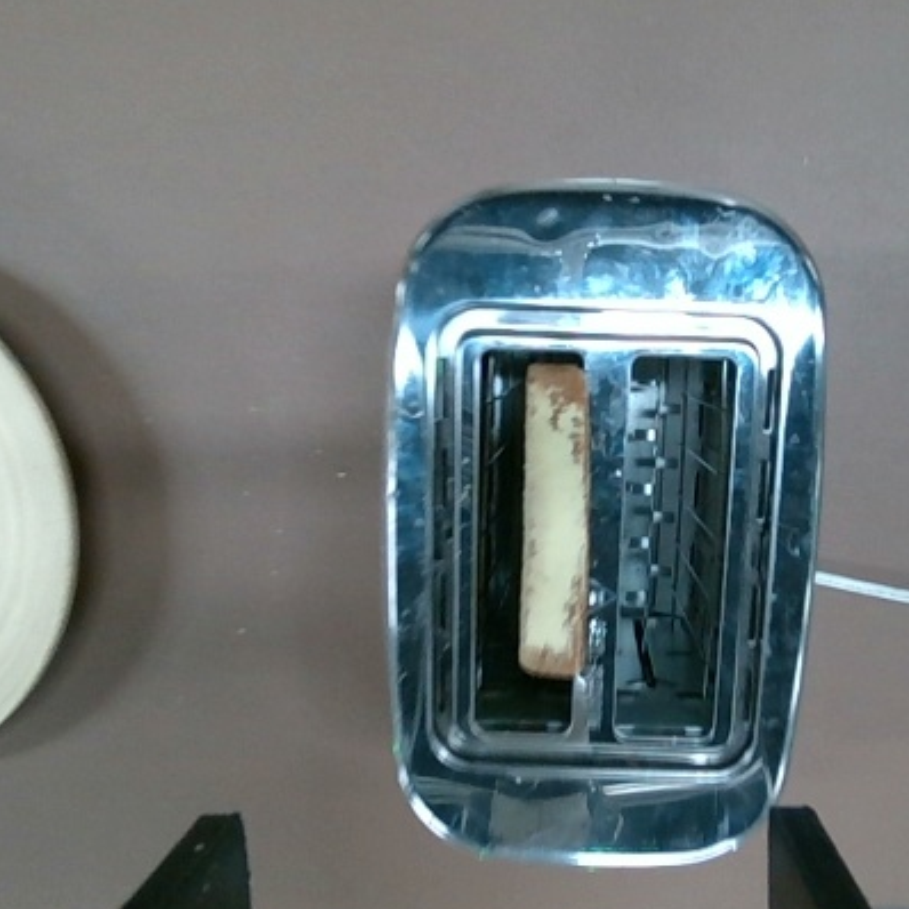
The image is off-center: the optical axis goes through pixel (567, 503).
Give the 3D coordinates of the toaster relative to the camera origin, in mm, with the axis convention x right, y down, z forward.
[79, 7, 314]
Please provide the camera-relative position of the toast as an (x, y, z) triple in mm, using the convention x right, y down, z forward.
[-3, 4, 273]
